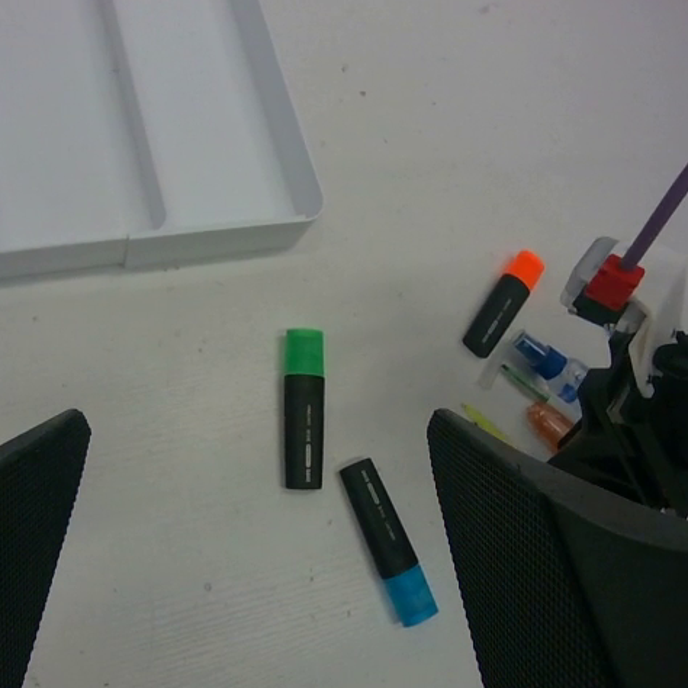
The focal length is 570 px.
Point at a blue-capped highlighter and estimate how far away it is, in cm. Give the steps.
Pixel: (388, 540)
Edge pixels: (353, 462), (421, 622)
Size in the image = sqrt((421 - 353)^2 + (622 - 462)^2) = 174 px
Real size ≈ 10.7 cm
Distance = focal length * real size / size in the image = 570 * 10.7 / 174 = 35.1 cm
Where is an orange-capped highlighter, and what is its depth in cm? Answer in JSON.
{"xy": [502, 305], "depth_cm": 44.1}
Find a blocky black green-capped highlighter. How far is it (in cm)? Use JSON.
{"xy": [304, 410], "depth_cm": 36.3}
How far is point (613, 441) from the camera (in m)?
0.318
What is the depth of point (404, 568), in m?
0.354
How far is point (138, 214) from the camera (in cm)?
37.6
